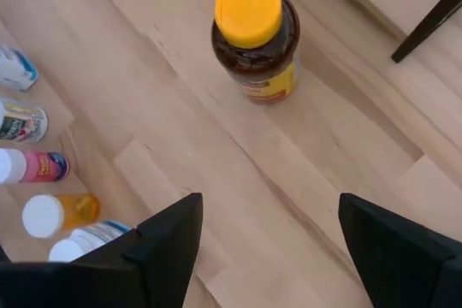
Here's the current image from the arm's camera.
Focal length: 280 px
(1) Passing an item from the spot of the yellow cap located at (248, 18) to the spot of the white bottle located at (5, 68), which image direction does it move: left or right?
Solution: left
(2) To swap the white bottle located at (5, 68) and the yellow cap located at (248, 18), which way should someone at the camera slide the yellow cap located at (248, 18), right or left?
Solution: left
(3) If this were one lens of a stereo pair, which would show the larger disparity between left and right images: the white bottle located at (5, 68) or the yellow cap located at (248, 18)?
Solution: the yellow cap
